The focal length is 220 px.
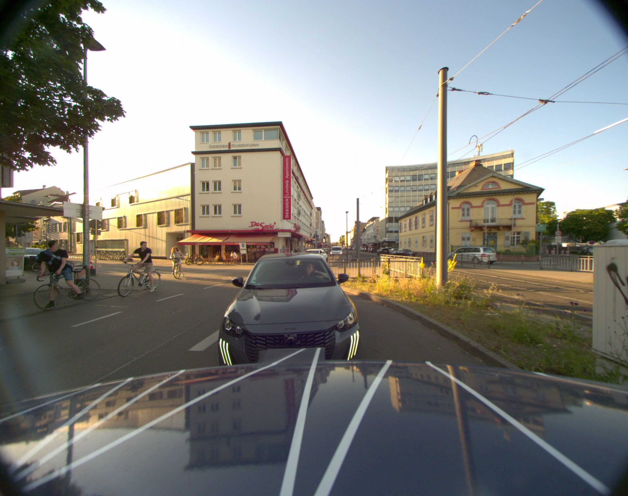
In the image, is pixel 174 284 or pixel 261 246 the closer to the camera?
pixel 174 284

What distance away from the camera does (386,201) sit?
71526 millimetres

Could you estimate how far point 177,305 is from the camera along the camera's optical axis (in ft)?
21.7

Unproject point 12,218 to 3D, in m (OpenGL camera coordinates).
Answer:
(-14.40, 1.51, -10.50)

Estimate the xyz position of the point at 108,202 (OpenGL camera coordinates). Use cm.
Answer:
(-3440, 800, -3670)

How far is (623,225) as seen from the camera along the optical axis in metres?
49.1

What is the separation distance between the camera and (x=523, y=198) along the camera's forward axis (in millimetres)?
28651

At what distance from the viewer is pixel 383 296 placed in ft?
22.2

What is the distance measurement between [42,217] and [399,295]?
15.9 metres

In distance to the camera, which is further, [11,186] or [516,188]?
[516,188]

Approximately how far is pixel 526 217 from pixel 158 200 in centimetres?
4850

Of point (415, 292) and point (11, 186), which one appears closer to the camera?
point (415, 292)

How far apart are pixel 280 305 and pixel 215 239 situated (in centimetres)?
2347

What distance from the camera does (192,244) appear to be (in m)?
22.8

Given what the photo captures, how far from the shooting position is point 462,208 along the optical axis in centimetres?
3116

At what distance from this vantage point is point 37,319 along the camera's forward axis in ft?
18.3

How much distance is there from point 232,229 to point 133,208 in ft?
62.0

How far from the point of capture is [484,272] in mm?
13771

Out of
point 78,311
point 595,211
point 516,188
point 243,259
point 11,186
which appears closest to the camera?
point 78,311

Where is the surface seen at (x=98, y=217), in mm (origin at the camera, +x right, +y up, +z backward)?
(-7947, 1208, -8069)

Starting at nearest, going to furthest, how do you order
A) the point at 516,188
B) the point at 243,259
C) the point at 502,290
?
1. the point at 502,290
2. the point at 243,259
3. the point at 516,188

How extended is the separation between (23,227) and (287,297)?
20.3 m

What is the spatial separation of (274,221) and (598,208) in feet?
366
